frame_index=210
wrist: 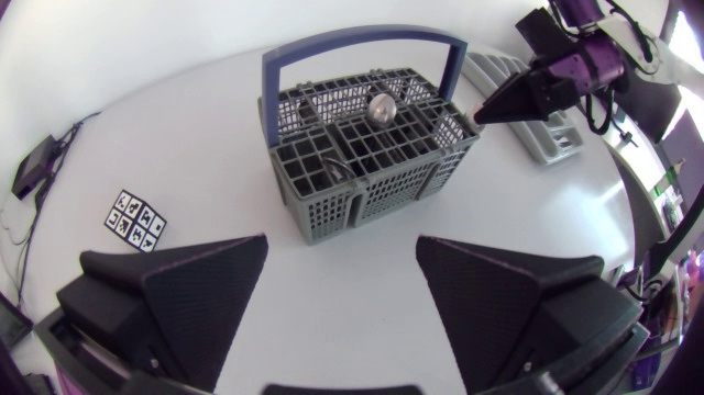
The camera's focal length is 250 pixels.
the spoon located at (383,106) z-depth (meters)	0.231
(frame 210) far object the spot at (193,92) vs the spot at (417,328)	spot at (193,92)
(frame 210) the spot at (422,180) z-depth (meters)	0.280
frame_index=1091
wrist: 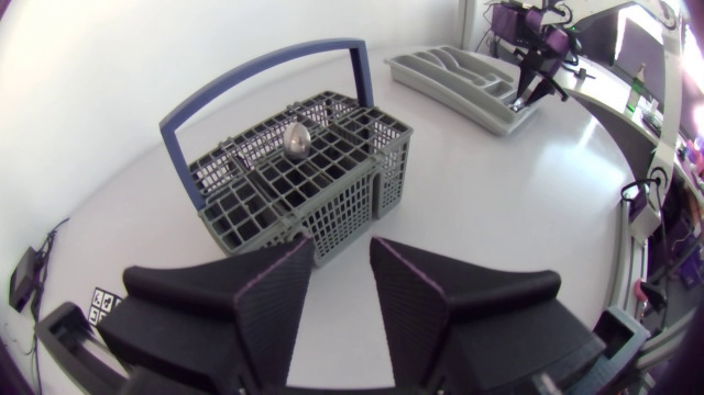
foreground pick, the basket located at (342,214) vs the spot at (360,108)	basket located at (342,214)
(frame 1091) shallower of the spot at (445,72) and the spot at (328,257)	spot at (328,257)
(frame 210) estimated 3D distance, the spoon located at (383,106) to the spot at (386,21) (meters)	0.588
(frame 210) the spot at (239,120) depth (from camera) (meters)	0.408
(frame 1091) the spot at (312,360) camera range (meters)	0.204
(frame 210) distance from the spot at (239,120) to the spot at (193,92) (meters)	0.173
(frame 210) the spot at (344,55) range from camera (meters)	0.550
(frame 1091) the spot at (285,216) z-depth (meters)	0.186
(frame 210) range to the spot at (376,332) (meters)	0.241
